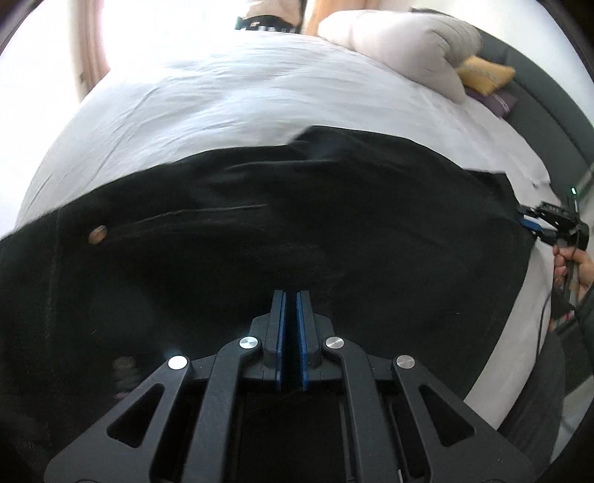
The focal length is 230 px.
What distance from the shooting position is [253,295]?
0.451 ft

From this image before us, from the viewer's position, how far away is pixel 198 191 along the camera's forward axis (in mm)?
167

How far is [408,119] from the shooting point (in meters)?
0.417

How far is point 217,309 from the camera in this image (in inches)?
5.14

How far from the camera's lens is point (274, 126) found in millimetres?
264

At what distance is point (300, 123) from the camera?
0.918 ft

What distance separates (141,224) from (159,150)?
0.390 ft

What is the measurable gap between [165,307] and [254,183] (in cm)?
11.6

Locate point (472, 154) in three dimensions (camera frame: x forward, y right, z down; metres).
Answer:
(0.446, 0.485, -0.234)

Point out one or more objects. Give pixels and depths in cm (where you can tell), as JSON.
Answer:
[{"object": "dark headboard", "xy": [550, 112]}, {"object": "rolled light duvet", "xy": [408, 41]}, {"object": "yellow cushion", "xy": [483, 78]}, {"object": "round metal button", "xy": [97, 234]}, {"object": "white bed", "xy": [223, 93], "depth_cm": 31.5}]

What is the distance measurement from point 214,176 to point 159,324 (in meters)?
0.123

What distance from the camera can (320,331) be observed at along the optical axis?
87 millimetres

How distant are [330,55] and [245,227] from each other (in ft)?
3.051

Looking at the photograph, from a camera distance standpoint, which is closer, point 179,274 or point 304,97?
point 179,274

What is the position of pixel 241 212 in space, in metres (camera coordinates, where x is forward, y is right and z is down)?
(0.161, -0.037, -0.020)

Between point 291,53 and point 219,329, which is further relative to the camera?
point 291,53

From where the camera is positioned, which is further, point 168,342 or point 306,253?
point 306,253

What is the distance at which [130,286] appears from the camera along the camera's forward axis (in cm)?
12.2
